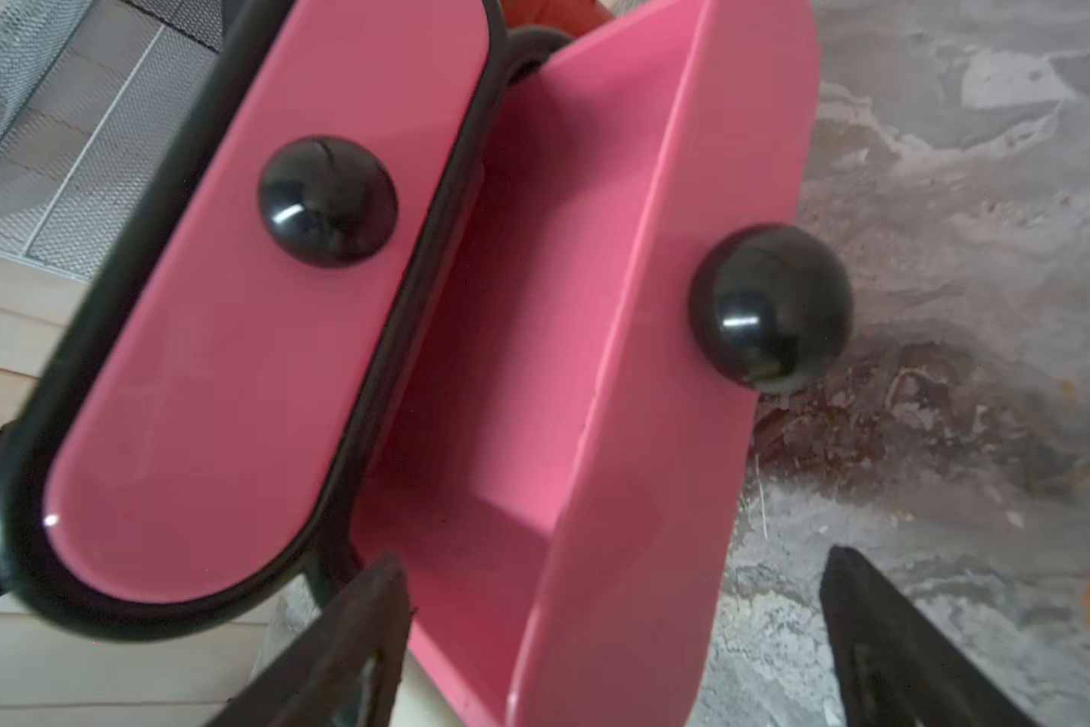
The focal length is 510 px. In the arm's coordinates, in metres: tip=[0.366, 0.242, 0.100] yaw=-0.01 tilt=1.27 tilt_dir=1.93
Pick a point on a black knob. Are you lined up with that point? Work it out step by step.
Black knob: at (325, 194)
Going straight down, the gripper lands at: (624, 580)
Gap right in the picture: about -0.025 m
Gap up in the picture: about 0.069 m
Picture right, in the arm's axes = (cos(yaw), sin(yaw)) = (cos(-0.01), sin(-0.01)) = (1.000, -0.010)
Picture up, in the arm's axes = (-sin(yaw), cos(yaw)) = (0.010, 1.000)
Move = gap right * picture right + gap up * picture up = -0.025 * (1.000, -0.010) + 0.069 * (0.010, 1.000) = (-0.024, 0.069) m
New position = tip + move = (0.366, 0.242) + (-0.024, 0.069) = (0.342, 0.311) m
Distance to move = sqrt((-0.024)^2 + 0.069^2) = 0.073 m
Lined up (within 0.02 m)? 0.073 >= 0.02, so no
